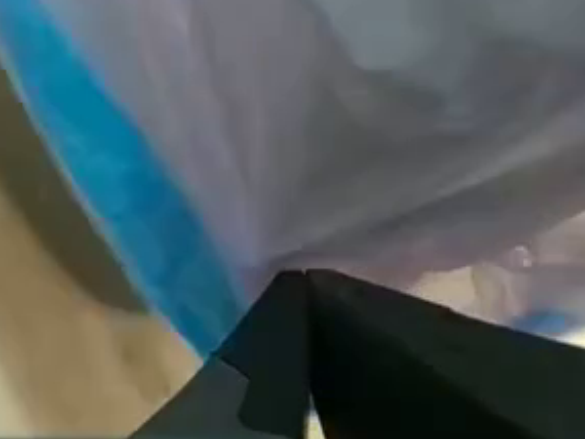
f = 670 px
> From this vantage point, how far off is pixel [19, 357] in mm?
Around 224 millimeters.
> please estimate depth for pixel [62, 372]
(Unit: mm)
Around 229 millimeters.
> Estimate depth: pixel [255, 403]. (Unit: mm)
Around 65 millimeters.
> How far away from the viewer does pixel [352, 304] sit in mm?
Around 86 millimeters.
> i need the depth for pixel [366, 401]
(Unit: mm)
Around 66 millimeters.
